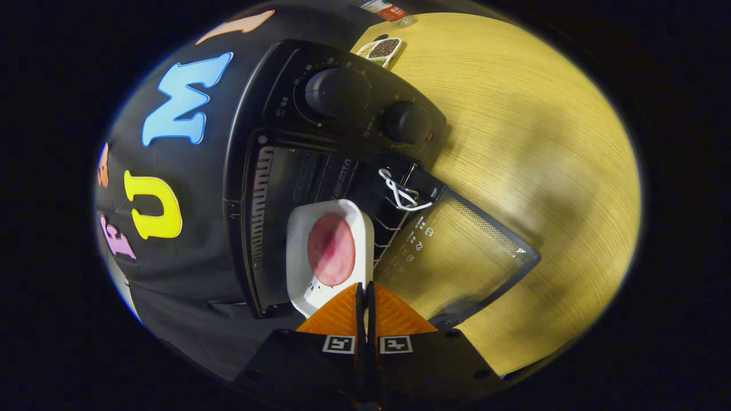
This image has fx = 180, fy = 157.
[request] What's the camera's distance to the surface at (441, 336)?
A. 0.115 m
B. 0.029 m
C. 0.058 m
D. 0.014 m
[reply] C
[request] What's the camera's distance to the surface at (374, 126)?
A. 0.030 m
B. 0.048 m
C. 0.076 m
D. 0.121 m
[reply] D
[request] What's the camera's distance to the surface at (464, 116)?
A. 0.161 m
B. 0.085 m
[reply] A
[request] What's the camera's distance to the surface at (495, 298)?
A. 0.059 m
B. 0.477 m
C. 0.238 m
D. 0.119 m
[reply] D
